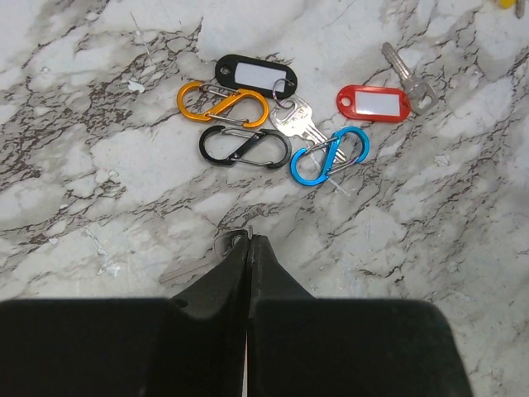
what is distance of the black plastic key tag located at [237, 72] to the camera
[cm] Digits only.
18.8

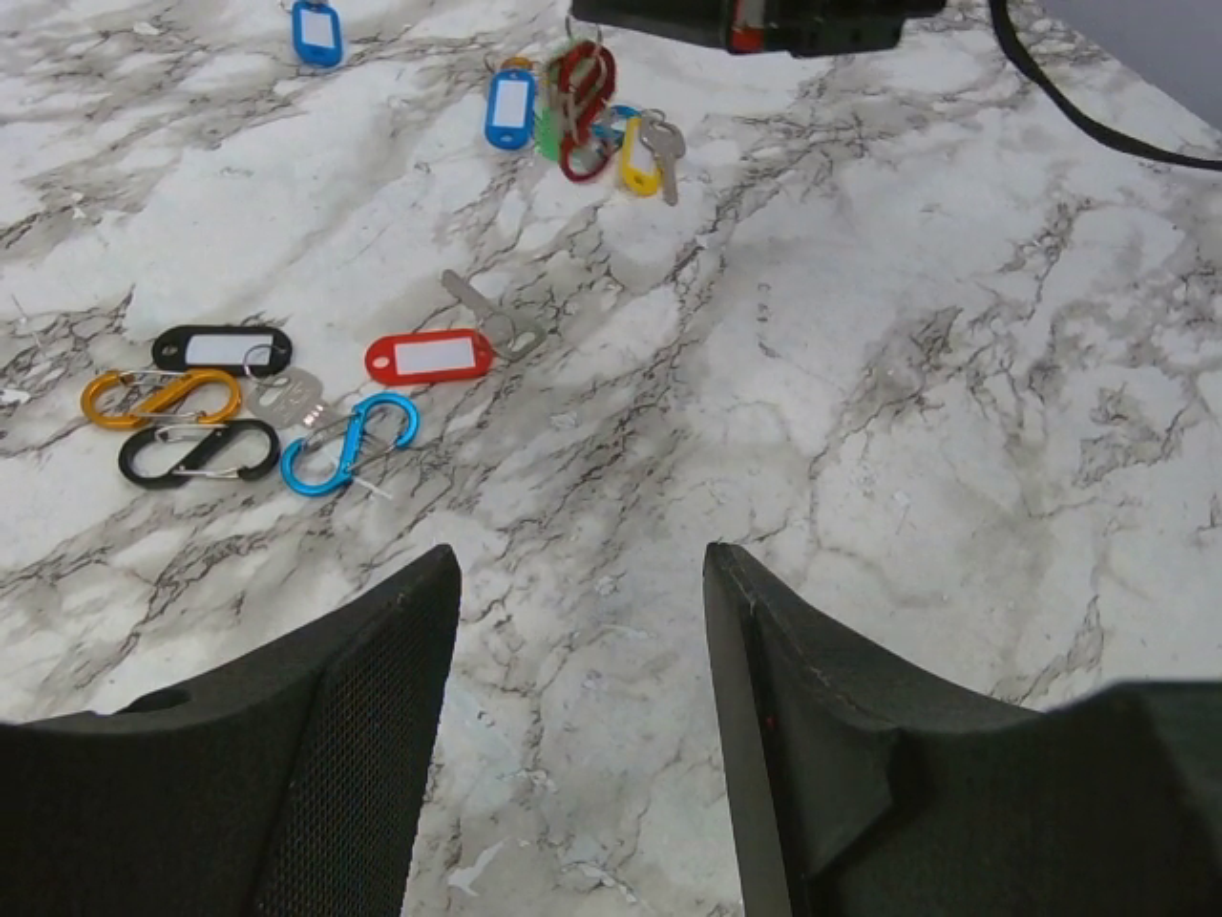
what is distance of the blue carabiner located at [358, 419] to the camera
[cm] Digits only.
27.1

